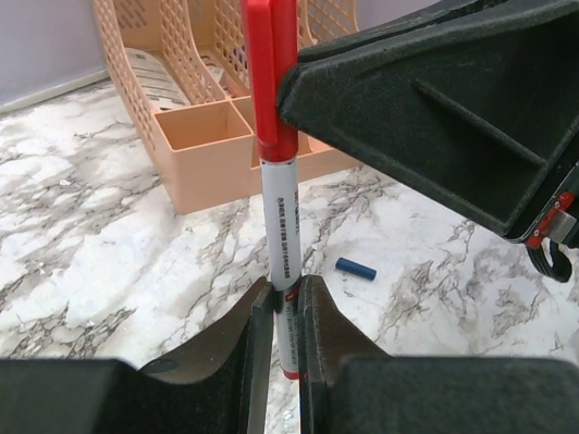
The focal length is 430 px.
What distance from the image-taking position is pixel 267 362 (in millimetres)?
121

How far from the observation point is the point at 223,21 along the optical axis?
62.5 centimetres

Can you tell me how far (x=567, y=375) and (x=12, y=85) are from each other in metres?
0.680

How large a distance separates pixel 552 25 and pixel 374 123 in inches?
2.25

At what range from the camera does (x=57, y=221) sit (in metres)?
0.439

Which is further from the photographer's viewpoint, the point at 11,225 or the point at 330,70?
the point at 11,225

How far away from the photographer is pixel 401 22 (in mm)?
111

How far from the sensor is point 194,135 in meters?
0.471

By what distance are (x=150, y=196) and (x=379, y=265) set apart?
260mm

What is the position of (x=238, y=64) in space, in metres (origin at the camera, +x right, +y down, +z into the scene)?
(-0.072, -0.219, 0.625)

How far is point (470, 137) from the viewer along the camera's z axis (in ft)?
0.388

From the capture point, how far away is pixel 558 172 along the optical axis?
0.120m

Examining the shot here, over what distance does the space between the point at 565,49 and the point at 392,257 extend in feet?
1.163

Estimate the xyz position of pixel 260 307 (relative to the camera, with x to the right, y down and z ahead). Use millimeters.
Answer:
(-7, 24, 111)

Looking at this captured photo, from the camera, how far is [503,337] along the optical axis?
1.333 ft

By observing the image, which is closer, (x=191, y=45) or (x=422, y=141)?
(x=422, y=141)

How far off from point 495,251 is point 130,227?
15.97 inches

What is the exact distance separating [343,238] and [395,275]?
0.227 feet

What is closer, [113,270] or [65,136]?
[113,270]

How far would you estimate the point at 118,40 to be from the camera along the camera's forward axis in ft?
1.640

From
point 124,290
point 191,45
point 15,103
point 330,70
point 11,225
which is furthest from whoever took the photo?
point 15,103

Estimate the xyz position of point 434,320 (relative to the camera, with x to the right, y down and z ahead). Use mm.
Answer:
(143, 102, 411)

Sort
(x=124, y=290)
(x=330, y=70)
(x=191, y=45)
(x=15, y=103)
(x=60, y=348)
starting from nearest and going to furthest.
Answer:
(x=330, y=70) < (x=60, y=348) < (x=124, y=290) < (x=191, y=45) < (x=15, y=103)
